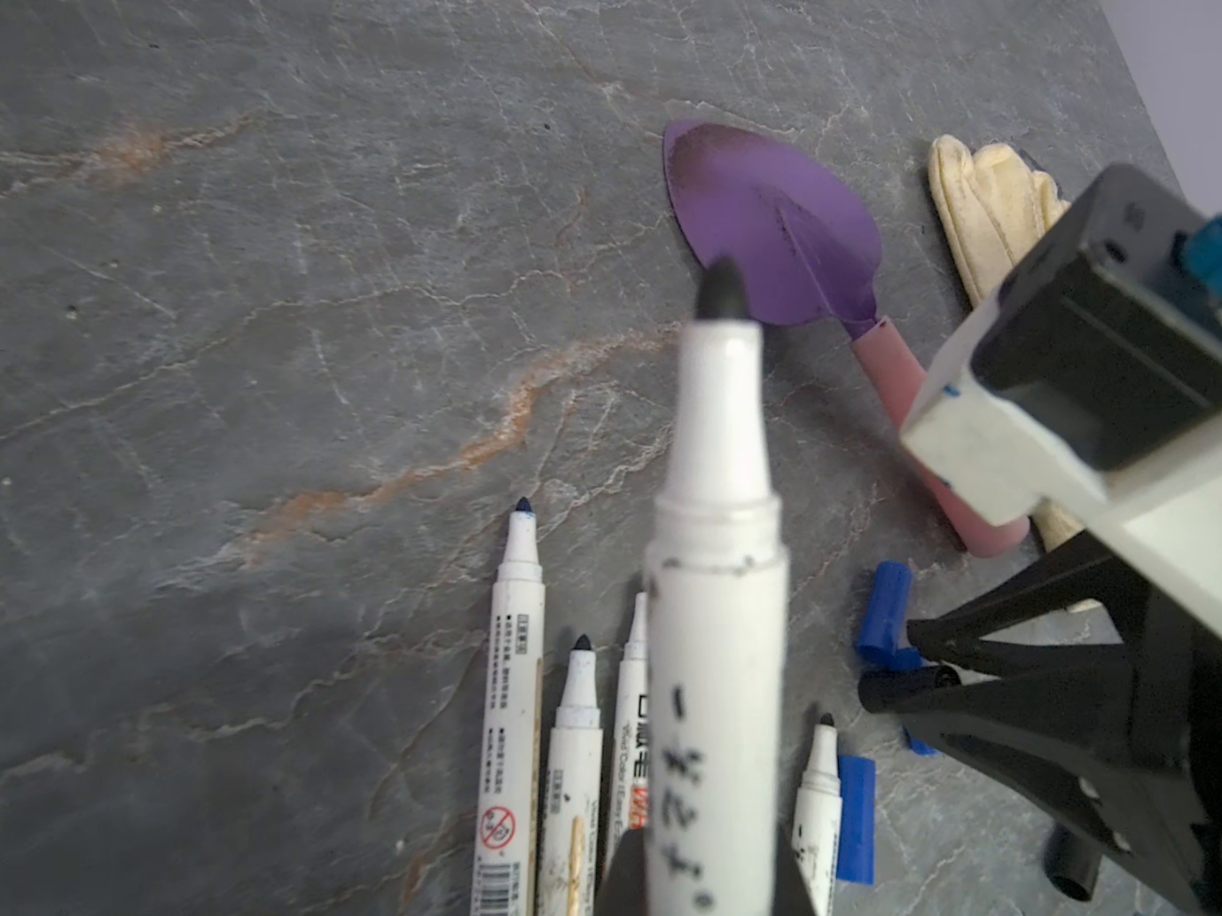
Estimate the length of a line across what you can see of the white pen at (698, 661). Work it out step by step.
Actual size ≈ 1.3 cm
Opposite edges: (649, 661), (783, 661)
Size in the image = 783 − 649 = 134 px
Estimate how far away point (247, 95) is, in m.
0.173
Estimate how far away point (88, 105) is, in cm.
15.4
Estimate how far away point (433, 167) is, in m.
0.194
